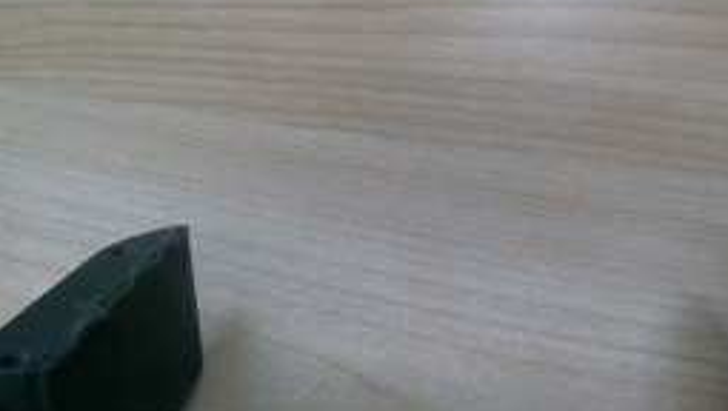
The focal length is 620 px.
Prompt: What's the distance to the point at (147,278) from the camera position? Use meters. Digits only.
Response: 0.076

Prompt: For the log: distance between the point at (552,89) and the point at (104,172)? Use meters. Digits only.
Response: 0.088

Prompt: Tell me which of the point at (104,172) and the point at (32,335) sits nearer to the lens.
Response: point at (32,335)

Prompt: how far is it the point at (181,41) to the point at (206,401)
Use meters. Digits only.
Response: 0.077

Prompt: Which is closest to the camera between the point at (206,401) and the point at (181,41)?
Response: point at (206,401)

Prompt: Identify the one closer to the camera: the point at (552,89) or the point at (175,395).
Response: point at (175,395)

